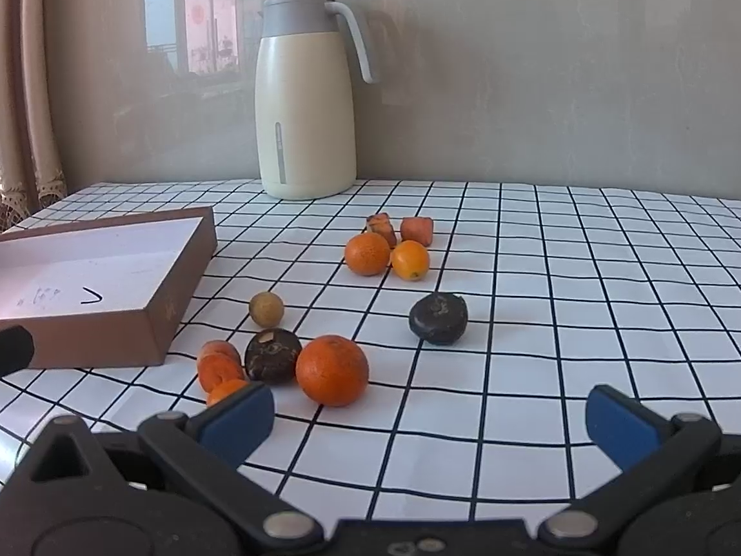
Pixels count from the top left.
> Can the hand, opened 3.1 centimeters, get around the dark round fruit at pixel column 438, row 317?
no
